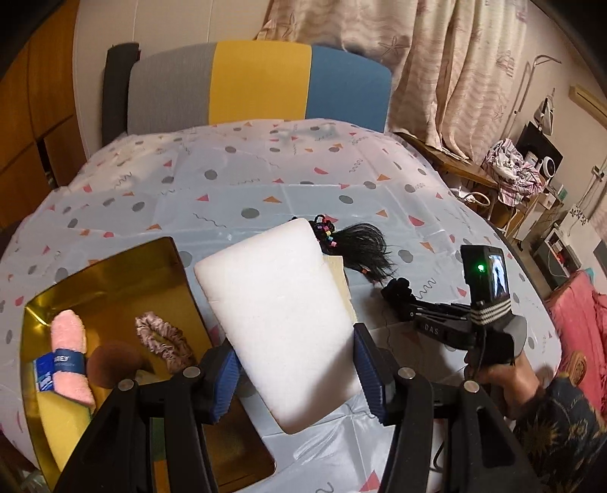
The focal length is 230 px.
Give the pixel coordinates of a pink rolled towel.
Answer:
(70,353)

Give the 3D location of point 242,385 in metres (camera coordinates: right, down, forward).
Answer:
(-0.056, 0.122, 0.208)

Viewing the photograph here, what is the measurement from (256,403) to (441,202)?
1.999 ft

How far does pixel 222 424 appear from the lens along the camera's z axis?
17.8cm

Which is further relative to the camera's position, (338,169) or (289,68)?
(289,68)

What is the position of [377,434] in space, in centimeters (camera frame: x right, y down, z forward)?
(8.4, 18.0, 18.8)

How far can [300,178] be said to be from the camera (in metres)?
0.505

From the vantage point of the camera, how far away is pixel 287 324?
98 millimetres

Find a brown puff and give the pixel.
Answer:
[114,362]

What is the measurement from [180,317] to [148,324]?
42mm

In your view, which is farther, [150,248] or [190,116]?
[190,116]

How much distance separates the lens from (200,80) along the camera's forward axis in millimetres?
618

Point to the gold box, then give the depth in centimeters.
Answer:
[114, 281], 24.0 centimeters

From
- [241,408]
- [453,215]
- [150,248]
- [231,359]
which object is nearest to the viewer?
[231,359]

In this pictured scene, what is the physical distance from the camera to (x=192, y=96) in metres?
0.653

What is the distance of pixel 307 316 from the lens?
101mm

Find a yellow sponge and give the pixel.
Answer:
(63, 432)

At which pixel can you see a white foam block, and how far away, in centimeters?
[281, 315], 9.7 centimeters

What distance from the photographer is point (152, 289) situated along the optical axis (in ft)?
0.855

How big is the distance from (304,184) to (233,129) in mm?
467

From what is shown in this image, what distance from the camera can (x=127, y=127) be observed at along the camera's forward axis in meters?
0.651

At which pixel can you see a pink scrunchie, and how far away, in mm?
(161, 339), 204 mm

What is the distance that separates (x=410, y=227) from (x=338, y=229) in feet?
0.556
